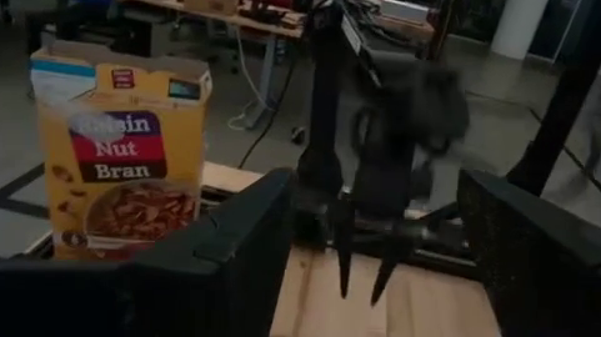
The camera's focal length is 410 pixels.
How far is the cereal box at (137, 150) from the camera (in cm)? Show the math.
True span ≈ 19.8 cm
Opposite edges: (43, 150), (203, 150)
Apparent span = 203 − 43 = 160 px
Distance = focal length × true span ÷ apparent span = 410 × 19.8 ÷ 160 = 50.7 cm
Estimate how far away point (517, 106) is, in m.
4.986
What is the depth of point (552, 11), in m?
5.688
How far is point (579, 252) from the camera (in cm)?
6.2
